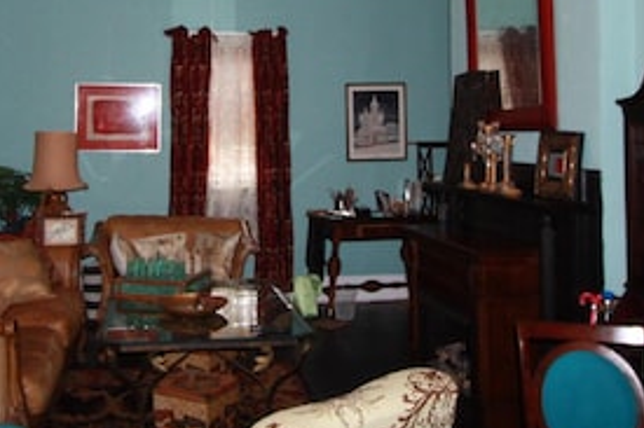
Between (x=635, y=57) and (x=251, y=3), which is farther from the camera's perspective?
(x=251, y=3)

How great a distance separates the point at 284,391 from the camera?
4428 millimetres

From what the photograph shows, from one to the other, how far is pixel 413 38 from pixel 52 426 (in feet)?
16.7

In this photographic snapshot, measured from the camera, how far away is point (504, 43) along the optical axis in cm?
409

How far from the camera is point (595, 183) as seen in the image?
344 centimetres

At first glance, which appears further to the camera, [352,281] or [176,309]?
[352,281]

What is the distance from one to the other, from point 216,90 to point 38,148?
191cm

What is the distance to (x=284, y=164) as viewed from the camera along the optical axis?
6.81 metres

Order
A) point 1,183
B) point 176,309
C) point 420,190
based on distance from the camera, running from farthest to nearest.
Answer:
point 420,190 → point 1,183 → point 176,309

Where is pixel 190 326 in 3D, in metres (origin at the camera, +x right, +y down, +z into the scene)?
(-0.74, 0.60, 3.91)

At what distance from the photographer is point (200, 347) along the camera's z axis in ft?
12.1

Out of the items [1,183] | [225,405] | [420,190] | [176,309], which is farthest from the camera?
[420,190]

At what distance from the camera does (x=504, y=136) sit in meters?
4.13

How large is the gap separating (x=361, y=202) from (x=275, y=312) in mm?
3118

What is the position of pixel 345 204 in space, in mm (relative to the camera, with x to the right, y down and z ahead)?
(191, -118, 6671)

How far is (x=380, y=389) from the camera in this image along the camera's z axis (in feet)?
5.88

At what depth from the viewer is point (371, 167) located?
7.20 meters

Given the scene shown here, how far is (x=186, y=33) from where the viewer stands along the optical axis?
20.9ft

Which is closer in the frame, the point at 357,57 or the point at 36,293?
the point at 36,293

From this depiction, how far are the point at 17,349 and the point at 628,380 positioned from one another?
2.82 m

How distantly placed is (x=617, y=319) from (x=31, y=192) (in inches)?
182

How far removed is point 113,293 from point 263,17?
11.1ft

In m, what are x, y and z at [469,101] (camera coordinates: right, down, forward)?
(0.91, -0.73, 4.45)
